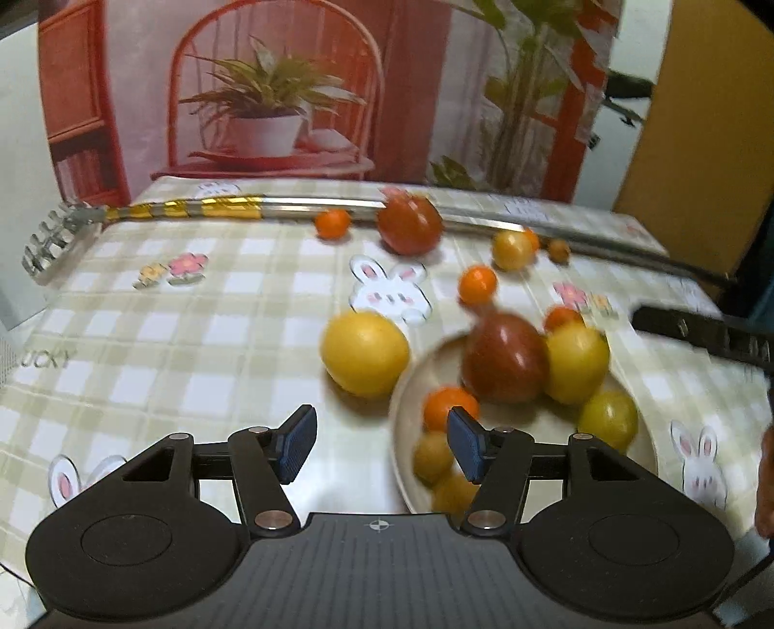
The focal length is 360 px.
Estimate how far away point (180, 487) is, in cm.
6.4
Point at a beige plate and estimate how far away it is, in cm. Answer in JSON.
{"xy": [546, 420], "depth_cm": 23.2}
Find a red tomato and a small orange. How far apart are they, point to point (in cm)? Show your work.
Red tomato: pixel (409, 223), depth ≈ 33.8 cm
Small orange: pixel (436, 418), depth ≈ 20.0 cm
Difference across the image ≈ 15.1 cm
Depth difference = 33.8 - 20.0 = 13.8 cm
Distance = sqrt(difference across the image^2 + depth difference^2) = sqrt(15.1^2 + 13.8^2) = 20.5 cm
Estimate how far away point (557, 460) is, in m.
0.086
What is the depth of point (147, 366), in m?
0.233
